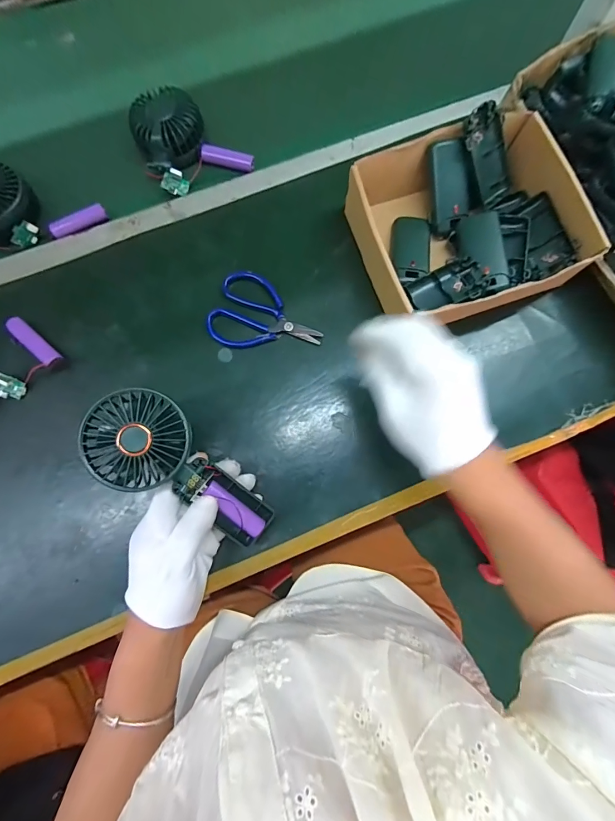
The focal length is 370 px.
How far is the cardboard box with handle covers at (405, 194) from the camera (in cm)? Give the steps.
Opposite edges: (361, 259), (576, 178)
Actual size ≈ 25.2 cm
Apparent size = sqrt((576 - 361)^2 + (259 - 178)^2) = 230 px
Distance from the camera = focal length * actual size / apparent size = 370 * 25.2 / 230 = 40.5 cm
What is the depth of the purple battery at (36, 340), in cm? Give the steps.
Opposite edges: (8, 319), (55, 363)
Actual size ≈ 7.0 cm
Apparent size = sqrt((55 - 8)^2 + (363 - 319)^2) = 64 px
Distance from the camera = focal length * actual size / apparent size = 370 * 7.0 / 64 = 40.5 cm
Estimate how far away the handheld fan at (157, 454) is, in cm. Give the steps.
Opposite edges: (79, 429), (273, 513)
Actual size ≈ 19.2 cm
Apparent size = sqrt((273 - 79)^2 + (513 - 429)^2) = 211 px
Distance from the camera = focal length * actual size / apparent size = 370 * 19.2 / 211 = 33.7 cm
